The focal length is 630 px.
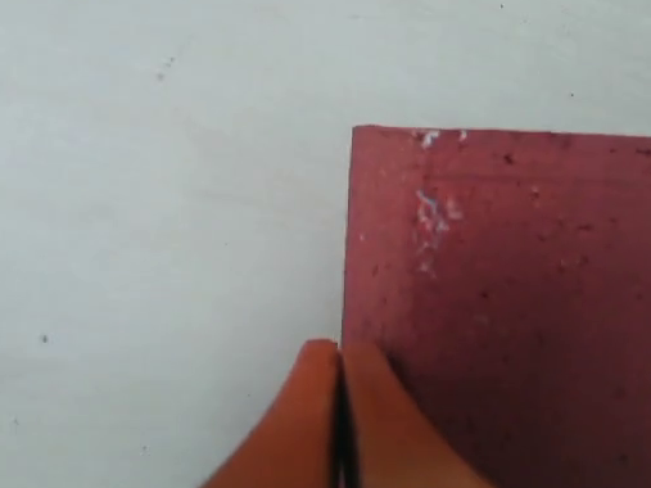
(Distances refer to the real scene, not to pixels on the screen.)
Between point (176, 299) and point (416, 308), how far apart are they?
8.8 cm

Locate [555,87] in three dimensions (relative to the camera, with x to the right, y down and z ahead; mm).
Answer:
(73, -49, 199)

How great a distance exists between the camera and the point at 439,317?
0.354ft

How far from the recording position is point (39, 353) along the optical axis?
0.169 m

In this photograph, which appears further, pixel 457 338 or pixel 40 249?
pixel 40 249

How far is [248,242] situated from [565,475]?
0.102 metres

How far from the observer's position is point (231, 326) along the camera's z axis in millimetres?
180

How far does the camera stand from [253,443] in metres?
0.082

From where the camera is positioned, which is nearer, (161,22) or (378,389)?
(378,389)

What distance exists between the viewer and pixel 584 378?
0.109 meters

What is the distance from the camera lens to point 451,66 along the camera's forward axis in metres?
0.191

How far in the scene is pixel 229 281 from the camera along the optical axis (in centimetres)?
17.9

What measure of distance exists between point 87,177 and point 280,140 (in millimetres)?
53

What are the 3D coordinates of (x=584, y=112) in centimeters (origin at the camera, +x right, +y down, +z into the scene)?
(8.3, -4.2, 20.1)

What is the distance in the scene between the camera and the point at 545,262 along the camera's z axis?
4.23 inches

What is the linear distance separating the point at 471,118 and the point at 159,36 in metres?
0.094

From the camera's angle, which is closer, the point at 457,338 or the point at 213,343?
the point at 457,338

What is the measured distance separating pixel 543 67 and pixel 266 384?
0.129 meters

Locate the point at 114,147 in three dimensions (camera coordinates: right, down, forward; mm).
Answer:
(-56, -26, 170)

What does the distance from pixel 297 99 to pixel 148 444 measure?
0.343 feet

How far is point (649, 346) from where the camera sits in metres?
0.109
